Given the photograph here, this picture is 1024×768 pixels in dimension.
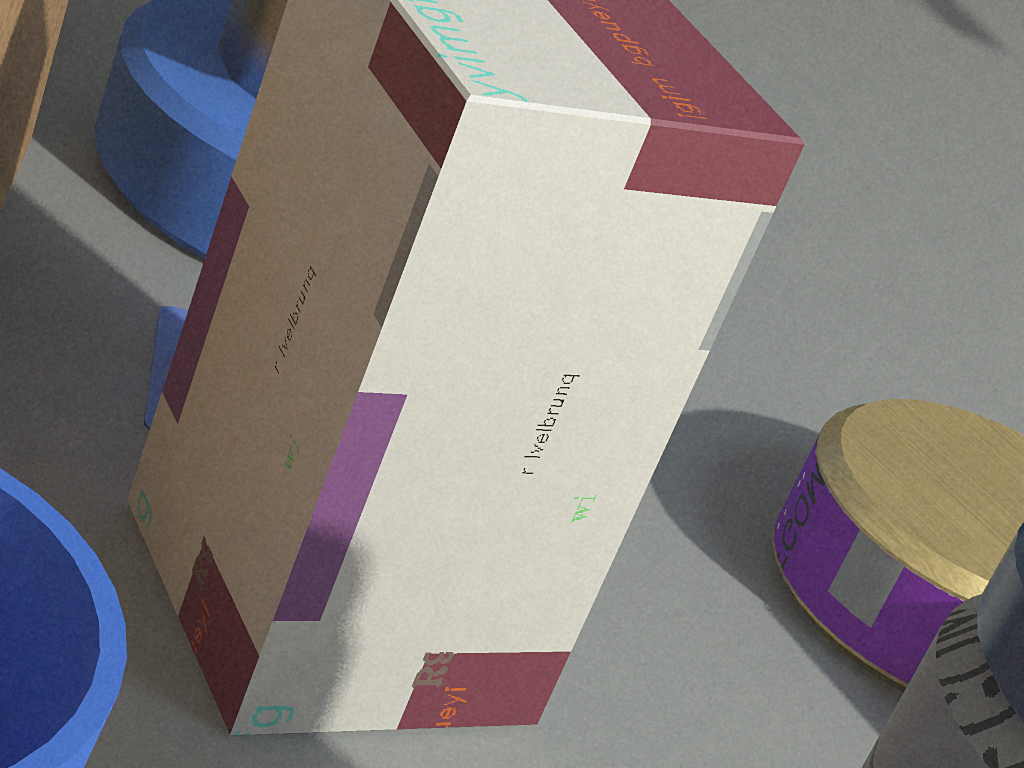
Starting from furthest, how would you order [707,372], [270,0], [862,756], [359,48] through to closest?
[707,372], [270,0], [862,756], [359,48]

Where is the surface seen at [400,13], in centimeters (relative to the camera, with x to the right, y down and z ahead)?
(-1.8, -6.1, 37.3)

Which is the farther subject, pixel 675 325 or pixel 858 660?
pixel 858 660

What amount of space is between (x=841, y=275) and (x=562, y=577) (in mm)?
285

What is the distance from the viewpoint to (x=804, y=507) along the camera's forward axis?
20.46 inches

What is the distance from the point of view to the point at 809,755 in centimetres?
47.6

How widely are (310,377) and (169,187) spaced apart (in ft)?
0.57

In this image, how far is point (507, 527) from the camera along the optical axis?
413mm

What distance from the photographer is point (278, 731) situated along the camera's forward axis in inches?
16.60

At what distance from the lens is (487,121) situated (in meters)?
0.36

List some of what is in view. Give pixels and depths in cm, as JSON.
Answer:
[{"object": "box", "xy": [444, 348], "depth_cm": 38.1}]

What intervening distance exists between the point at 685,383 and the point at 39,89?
0.22 m

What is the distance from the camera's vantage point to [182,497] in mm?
441

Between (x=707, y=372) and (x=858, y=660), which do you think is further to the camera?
(x=707, y=372)

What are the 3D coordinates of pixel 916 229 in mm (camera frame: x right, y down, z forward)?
(132, -51, 740)

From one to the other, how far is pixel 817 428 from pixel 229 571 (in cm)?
22.5

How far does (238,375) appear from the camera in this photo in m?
0.42

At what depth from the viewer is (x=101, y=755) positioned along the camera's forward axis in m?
0.40
